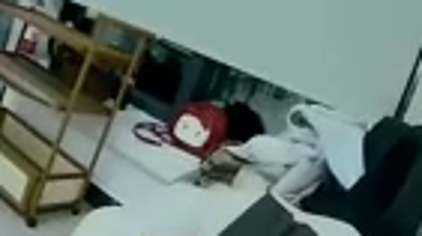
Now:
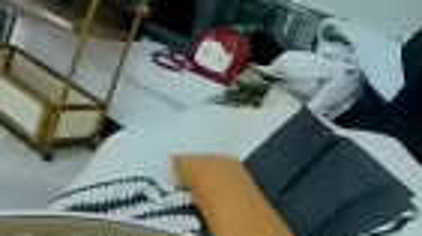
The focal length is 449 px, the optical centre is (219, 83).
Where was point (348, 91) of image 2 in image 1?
[311, 176]
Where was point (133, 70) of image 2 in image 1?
[116, 140]
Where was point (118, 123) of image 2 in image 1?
[100, 190]
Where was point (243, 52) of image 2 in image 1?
[219, 128]
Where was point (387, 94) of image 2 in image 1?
[347, 181]
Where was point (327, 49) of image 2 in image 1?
[295, 133]
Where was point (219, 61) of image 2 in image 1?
[197, 136]
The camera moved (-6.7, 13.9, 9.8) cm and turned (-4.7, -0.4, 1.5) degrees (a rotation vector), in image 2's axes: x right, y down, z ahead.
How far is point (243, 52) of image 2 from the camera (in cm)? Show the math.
Same point in image 1: (219, 128)
Lens distortion: small
With the camera's turn undone = (219, 128) rotated by (4.7, 0.4, -1.5) degrees = (223, 91)
Disparity in y = 91 − 52 = 39 px
Pixels from centre = 91 − 83 = 8 px
Depth = (focal length × move down − pixels from centre × move ahead) ÷ disparity = (449 × 13.9 − 8 × 9.8) ÷ 39 = (6241.1 − 78.4) ÷ 39 = 6162.7 ÷ 39 = 158.0 cm
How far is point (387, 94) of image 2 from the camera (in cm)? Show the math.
Same point in image 1: (347, 181)
Lens distortion: too large to triangulate
Depth ≈ 115.8 cm
